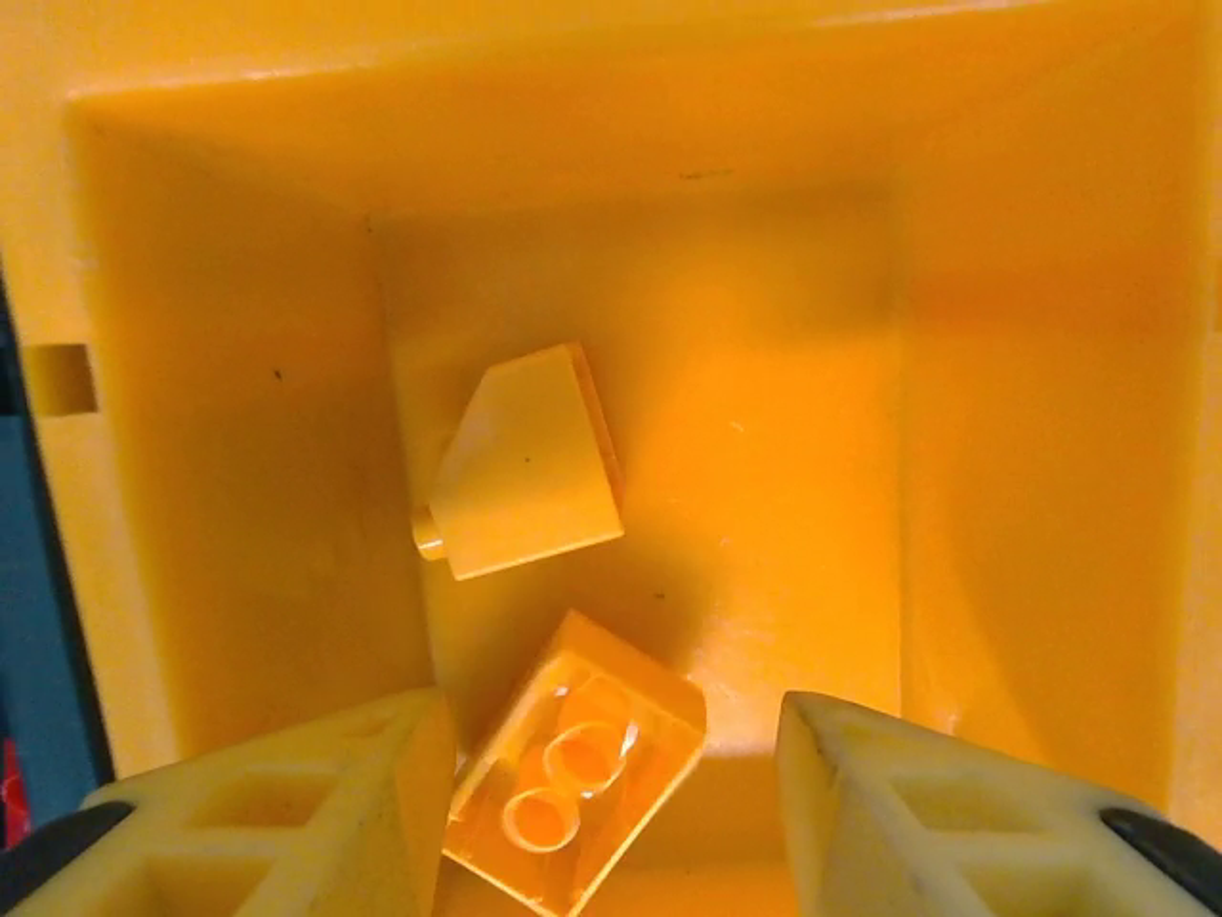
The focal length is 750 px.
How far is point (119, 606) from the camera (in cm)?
8.1
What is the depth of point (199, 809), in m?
0.065
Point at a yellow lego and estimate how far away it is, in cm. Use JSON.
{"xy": [600, 736], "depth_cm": 14.0}
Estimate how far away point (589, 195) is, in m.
0.138
